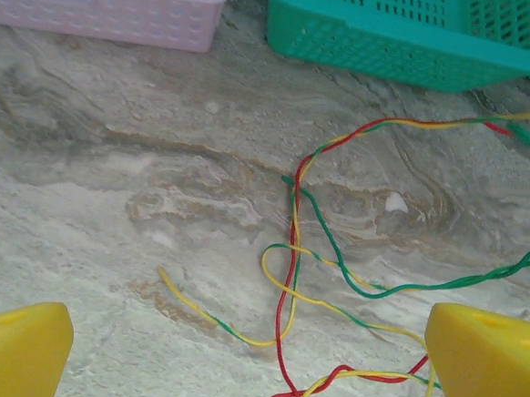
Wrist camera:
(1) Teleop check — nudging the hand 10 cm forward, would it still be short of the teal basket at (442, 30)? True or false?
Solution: True
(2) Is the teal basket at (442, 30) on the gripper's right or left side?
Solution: right
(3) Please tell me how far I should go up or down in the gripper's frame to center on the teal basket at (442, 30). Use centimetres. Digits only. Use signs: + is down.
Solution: -6.6
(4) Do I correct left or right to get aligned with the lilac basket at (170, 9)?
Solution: left
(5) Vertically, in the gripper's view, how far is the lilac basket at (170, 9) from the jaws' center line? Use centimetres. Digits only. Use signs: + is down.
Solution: -7.9
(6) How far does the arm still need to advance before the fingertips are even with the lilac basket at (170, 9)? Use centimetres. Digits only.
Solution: 20.7
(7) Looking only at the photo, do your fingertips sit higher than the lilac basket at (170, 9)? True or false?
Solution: False
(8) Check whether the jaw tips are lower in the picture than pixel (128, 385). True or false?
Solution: False
